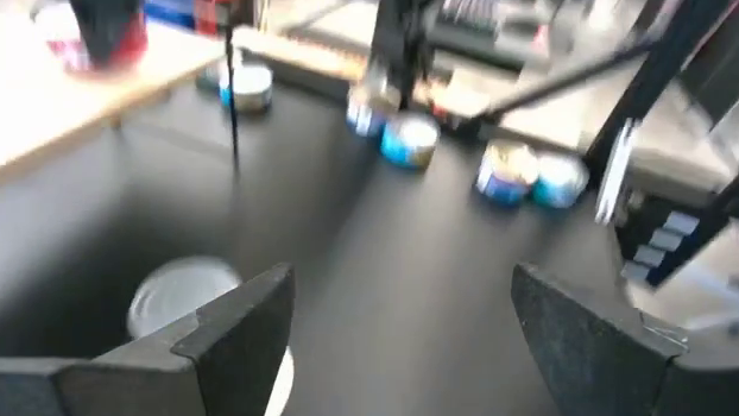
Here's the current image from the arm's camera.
Comparing point (607, 308) with point (291, 363), the nearer to the camera is point (607, 308).
Point (187, 312) lies at roughly 31.4 centimeters from the camera.
The depth at point (296, 306) is 37.4 centimeters.
Point (488, 215) has a depth from the camera of 53.7 centimeters.
Measured point to point, point (296, 306) and point (488, 215) are 30.1 centimeters apart.
The camera is separated from the silver-lidded can @ (182, 296) by 32.2 centimeters.
